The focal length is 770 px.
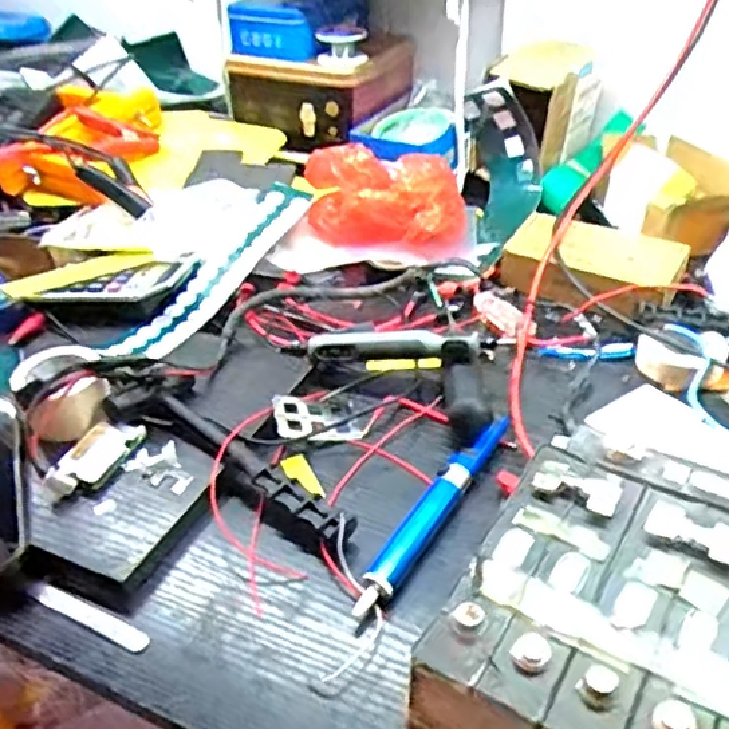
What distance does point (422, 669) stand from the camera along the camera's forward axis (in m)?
0.311

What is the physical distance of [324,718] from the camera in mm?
395

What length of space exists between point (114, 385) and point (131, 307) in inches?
5.46

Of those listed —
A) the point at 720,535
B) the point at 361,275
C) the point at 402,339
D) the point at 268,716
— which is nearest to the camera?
the point at 720,535

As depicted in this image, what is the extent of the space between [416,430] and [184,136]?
0.528 metres

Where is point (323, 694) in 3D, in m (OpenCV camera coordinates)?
(-0.022, 0.175, 0.408)

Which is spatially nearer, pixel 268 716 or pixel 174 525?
pixel 268 716

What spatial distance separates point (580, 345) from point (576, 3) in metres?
0.512

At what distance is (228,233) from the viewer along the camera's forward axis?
0.737 m

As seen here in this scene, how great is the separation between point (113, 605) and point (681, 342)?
46.8 centimetres

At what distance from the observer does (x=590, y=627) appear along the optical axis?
1.059 feet

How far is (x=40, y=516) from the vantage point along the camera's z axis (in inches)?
19.79

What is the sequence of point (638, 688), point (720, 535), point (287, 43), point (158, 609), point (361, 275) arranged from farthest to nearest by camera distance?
point (287, 43) > point (361, 275) > point (158, 609) > point (720, 535) > point (638, 688)

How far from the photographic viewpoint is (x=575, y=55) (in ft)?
2.779

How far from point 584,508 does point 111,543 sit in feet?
0.932

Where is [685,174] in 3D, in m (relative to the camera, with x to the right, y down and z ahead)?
(0.302, -0.178, 0.724)

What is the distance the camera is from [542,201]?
0.809 m

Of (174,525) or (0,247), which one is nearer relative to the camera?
(174,525)

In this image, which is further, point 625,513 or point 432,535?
point 432,535

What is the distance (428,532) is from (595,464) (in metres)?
0.129

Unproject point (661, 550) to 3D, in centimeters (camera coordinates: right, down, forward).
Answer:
(13.7, 8.5, 35.4)

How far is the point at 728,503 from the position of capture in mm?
379

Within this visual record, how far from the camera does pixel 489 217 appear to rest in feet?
2.775
